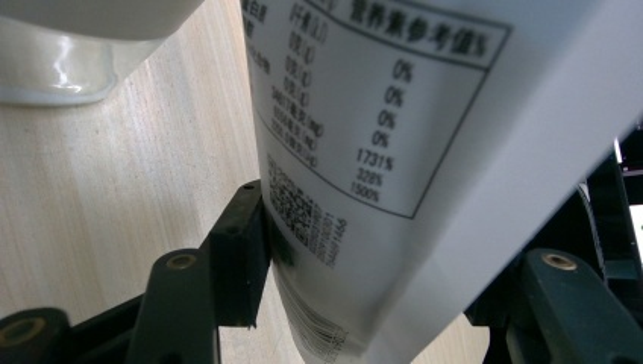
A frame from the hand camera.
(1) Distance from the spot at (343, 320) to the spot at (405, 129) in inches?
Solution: 2.1
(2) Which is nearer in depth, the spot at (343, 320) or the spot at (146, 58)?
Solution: spot at (343, 320)
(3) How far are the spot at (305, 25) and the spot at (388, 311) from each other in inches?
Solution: 2.3
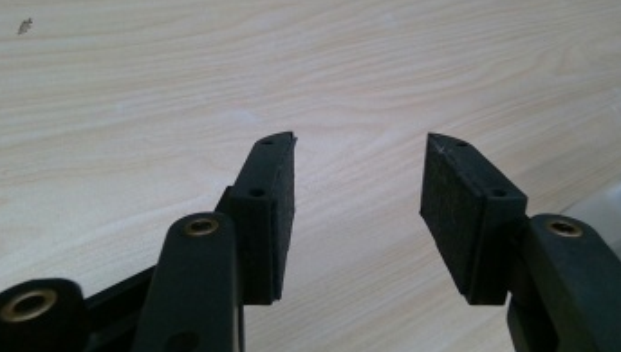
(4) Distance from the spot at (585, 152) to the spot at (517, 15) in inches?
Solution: 6.8
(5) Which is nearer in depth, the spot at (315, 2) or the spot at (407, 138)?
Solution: spot at (407, 138)
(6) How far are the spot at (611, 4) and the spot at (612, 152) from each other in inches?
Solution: 10.6
